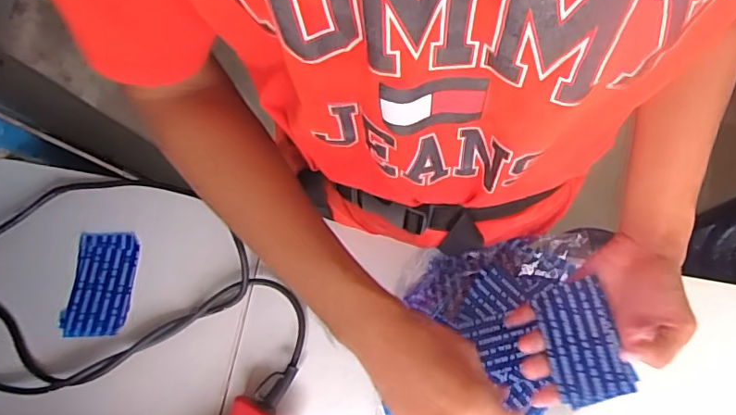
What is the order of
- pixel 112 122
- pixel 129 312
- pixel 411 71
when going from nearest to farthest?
pixel 411 71 < pixel 129 312 < pixel 112 122

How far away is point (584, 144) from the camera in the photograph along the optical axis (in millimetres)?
352

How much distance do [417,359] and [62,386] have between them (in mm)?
355

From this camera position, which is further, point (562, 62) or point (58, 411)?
point (58, 411)

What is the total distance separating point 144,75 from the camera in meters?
0.325

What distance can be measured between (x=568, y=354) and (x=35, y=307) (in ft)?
1.698

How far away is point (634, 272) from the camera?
0.388 m

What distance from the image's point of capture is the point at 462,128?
0.302 m

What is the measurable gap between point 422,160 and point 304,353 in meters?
0.274

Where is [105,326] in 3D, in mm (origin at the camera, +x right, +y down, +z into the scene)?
(-248, 116, 542)

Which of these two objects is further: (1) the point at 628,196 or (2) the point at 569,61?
(1) the point at 628,196

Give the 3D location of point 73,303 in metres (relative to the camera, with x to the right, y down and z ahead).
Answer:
(-0.279, 0.094, 0.550)

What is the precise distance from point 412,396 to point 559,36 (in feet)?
0.856

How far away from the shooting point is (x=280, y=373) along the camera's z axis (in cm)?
49.7

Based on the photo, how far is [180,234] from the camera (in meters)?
0.555

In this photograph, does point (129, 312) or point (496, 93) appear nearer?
point (496, 93)

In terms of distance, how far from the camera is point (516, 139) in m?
0.282

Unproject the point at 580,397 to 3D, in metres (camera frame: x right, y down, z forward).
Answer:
(0.168, 0.150, 0.382)

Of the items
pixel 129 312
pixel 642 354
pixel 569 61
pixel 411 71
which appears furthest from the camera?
pixel 129 312

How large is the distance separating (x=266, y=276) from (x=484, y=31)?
367 millimetres

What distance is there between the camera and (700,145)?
374 mm

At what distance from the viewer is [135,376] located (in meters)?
0.517

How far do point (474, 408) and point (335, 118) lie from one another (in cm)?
21.9
